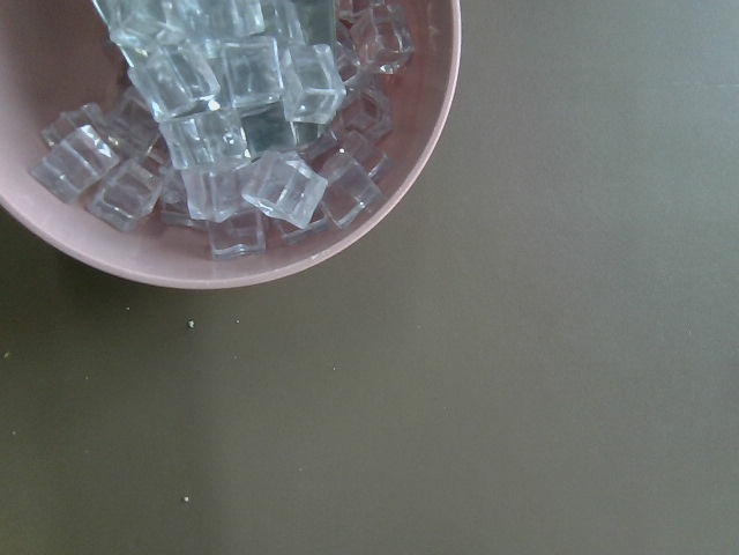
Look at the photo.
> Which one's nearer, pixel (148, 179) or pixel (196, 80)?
pixel (196, 80)
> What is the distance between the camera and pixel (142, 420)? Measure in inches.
11.7
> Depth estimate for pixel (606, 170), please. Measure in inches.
12.7
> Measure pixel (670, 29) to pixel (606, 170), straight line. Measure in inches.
3.7
